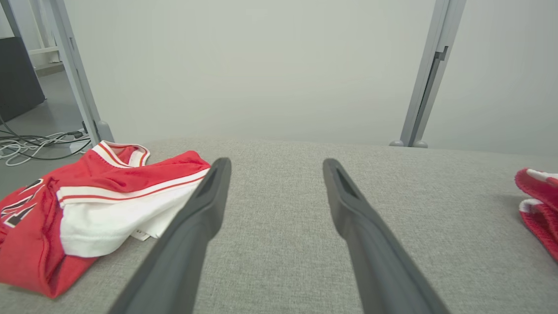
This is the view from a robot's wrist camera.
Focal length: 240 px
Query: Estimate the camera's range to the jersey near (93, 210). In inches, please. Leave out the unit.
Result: 8.6
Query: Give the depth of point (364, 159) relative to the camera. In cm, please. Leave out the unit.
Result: 36.5
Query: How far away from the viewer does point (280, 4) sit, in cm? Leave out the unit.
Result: 56.0
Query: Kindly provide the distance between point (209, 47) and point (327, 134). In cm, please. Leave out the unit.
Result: 40.7
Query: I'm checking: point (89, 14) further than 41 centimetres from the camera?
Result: yes
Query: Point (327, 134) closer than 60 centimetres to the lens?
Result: no
